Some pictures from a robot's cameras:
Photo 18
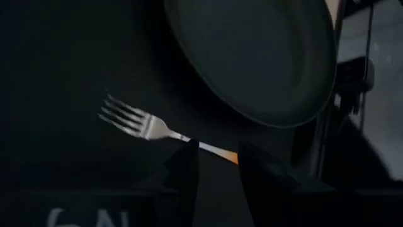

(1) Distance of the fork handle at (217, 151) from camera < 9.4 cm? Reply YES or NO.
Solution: NO.
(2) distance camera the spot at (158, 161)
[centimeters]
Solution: 17.2 cm.
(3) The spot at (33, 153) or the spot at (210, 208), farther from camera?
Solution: The spot at (210, 208).
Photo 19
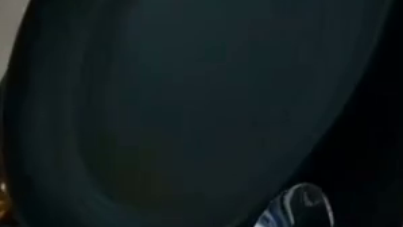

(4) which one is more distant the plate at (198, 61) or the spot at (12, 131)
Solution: The spot at (12, 131).
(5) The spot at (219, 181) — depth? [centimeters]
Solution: 19.0 cm.
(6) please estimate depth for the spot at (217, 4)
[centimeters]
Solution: 23.2 cm.
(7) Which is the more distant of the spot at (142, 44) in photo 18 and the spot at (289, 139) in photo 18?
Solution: The spot at (289, 139) in photo 18.
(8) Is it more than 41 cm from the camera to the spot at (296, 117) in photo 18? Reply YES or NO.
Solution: NO.
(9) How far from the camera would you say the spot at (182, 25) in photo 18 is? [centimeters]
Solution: 19.1 cm.
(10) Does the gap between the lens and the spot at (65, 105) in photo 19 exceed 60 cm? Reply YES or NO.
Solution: NO.
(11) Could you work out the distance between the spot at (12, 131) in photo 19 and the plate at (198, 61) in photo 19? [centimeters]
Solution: 12.5 cm.
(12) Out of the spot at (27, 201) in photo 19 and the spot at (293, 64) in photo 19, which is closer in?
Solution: The spot at (293, 64) in photo 19.
